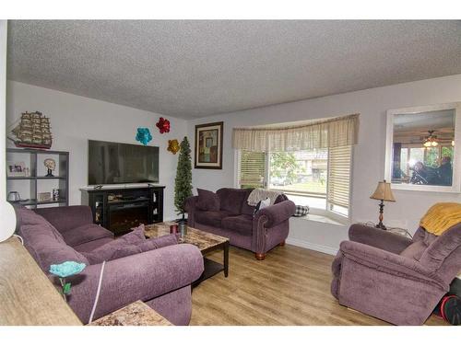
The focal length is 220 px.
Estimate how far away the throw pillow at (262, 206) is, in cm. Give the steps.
Endpoints: (253, 211), (270, 200)
Real span ≈ 32.5 cm
Apparent span = √((270 − 253)² + (211 − 200)²) = 20 px
Distance = focal length × real span ÷ apparent span = 220 × 32.5 ÷ 20 = 357.5 cm
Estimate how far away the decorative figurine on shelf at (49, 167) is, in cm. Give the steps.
Endpoints: (49, 158), (49, 177)
Real span ≈ 28.8 cm
Apparent span = 177 − 158 = 19 px
Distance = focal length × real span ÷ apparent span = 220 × 28.8 ÷ 19 = 333.5 cm
